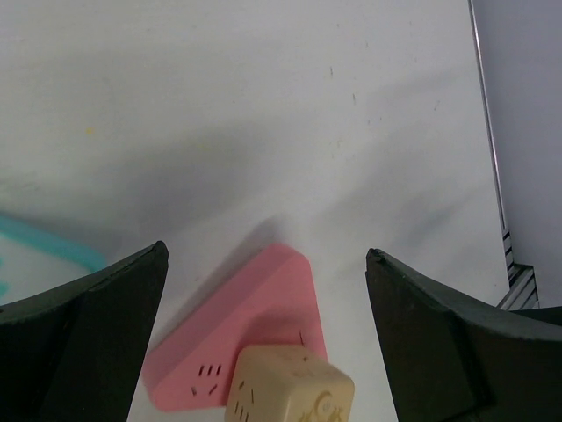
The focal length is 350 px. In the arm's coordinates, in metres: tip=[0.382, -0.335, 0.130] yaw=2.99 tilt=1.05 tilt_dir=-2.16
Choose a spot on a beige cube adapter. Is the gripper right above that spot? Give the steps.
Beige cube adapter: pixel (282, 382)
Going straight down, the gripper lands at: (176, 240)
Offset right in the picture ≈ 0.032 m
Offset up in the picture ≈ -0.075 m
Picture right, in the arm's axes = (cos(yaw), sin(yaw)) = (cos(2.99), sin(2.99)) = (-0.989, 0.151)
Picture up, in the arm's axes = (-sin(yaw), cos(yaw)) = (-0.151, -0.989)
Move = offset right * picture right + offset up * picture up = 0.032 * (-0.989, 0.151) + (-0.075) * (-0.151, -0.989) = (-0.020, 0.079) m
Target = tip + move = (0.382, -0.335) + (-0.020, 0.079) = (0.362, -0.256) m
Length of the move = sqrt((-0.020)^2 + 0.079^2) = 0.081 m
Lined up (within 0.02 m)? 0.081 >= 0.02, so no
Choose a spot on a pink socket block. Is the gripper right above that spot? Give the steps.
Pink socket block: pixel (266, 305)
Going straight down, the gripper lands at: (176, 240)
Offset right in the picture ≈ 0.049 m
Offset up in the picture ≈ -0.043 m
Picture right, in the arm's axes = (cos(yaw), sin(yaw)) = (cos(2.99), sin(2.99)) = (-0.989, 0.151)
Picture up, in the arm's axes = (-sin(yaw), cos(yaw)) = (-0.151, -0.989)
Move = offset right * picture right + offset up * picture up = 0.049 * (-0.989, 0.151) + (-0.043) * (-0.151, -0.989) = (-0.042, 0.050) m
Target = tip + move = (0.382, -0.335) + (-0.042, 0.050) = (0.340, -0.285) m
Length of the move = sqrt((-0.042)^2 + 0.050^2) = 0.065 m
Lined up (within 0.02 m)? 0.065 >= 0.02, so no
